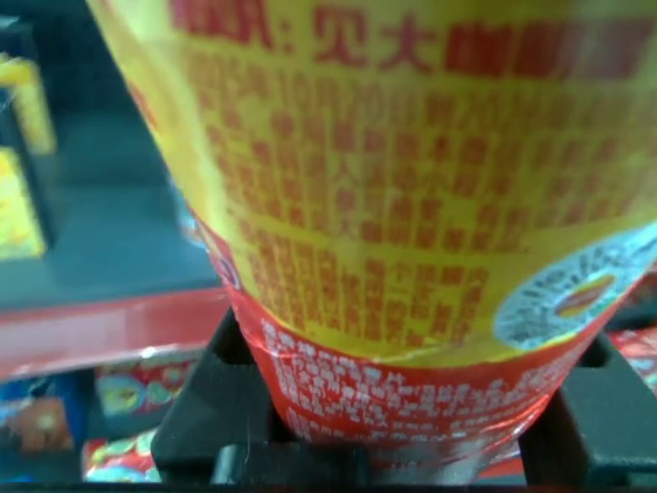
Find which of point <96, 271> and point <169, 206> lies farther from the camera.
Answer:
The farther one is point <169, 206>.
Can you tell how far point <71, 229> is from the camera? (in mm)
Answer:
Somewhere near 323 millimeters.
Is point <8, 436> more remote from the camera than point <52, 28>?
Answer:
Yes
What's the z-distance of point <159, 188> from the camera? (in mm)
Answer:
It's about 379 millimeters away.
